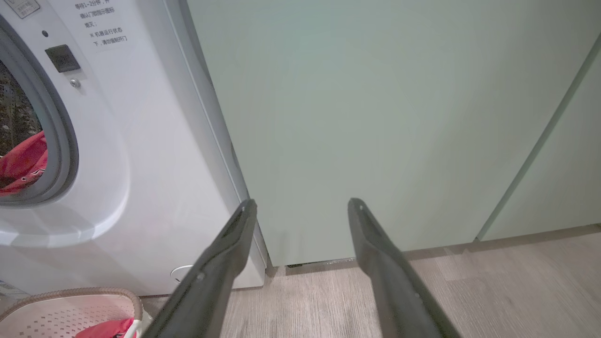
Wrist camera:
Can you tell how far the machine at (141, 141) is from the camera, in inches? 10.0 in
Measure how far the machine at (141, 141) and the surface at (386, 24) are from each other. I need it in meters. 0.282 m
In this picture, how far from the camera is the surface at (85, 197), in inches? 13.1 in
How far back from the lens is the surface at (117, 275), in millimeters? 444 mm
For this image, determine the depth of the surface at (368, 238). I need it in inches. 3.3 in
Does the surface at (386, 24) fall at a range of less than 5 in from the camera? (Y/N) N
